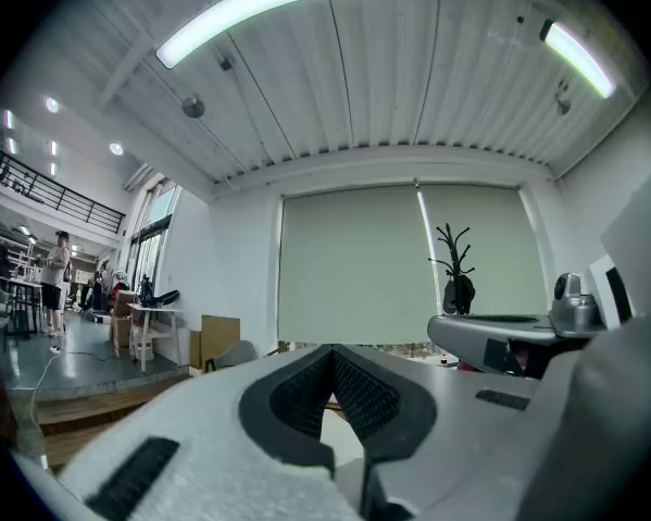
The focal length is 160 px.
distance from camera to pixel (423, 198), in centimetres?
~167.5 centimetres
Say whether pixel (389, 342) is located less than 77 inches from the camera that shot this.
yes
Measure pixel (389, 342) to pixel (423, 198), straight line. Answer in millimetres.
~1631 millimetres
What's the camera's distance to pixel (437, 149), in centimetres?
~149.5 centimetres
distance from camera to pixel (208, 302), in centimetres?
~181.2 centimetres
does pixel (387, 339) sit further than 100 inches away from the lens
no
